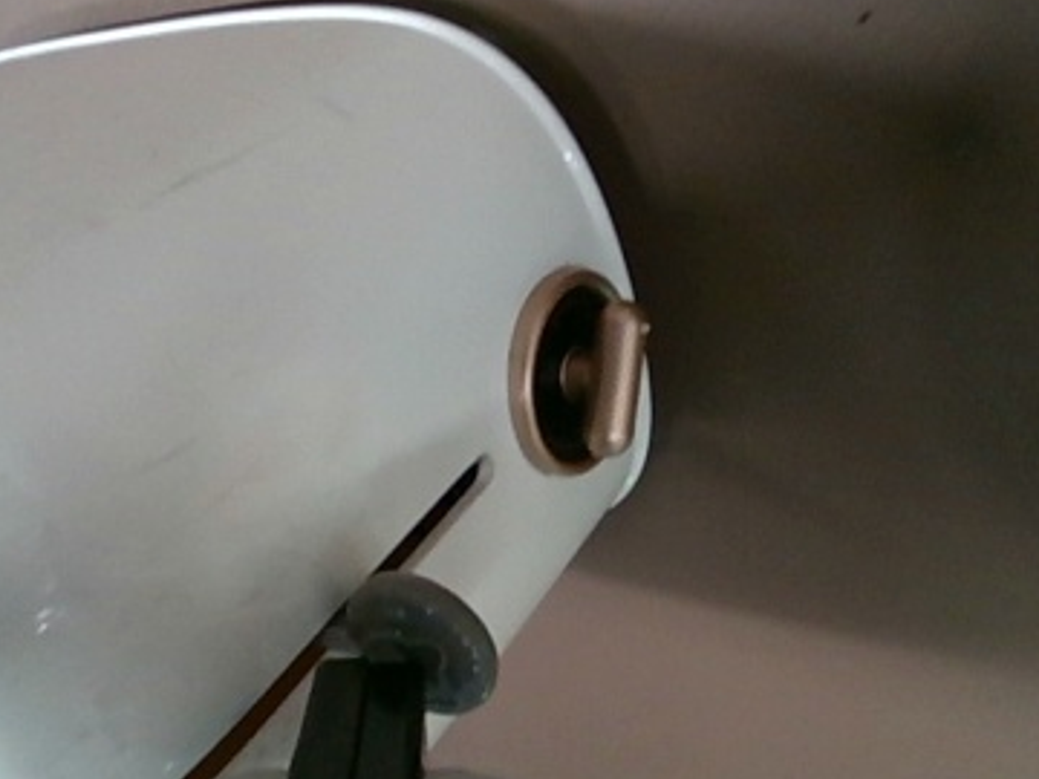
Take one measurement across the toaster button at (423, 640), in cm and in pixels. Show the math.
Physical size ≈ 2.3 cm
Edges: (352, 598), (495, 684)
Size in pixels = √((495 − 352)² + (684 − 598)²) = 167 px
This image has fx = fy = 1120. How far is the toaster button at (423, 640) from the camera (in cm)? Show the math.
Distance = focal length × physical size / size in pixels = 1120 × 2.3 / 167 = 15.4 cm
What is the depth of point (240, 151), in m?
0.185
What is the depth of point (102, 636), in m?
0.139
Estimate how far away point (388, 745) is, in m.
0.128
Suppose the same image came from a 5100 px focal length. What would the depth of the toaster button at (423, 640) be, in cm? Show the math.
Distance = focal length × physical size / size in pixels = 5100 × 2.3 / 167 = 70.2 cm
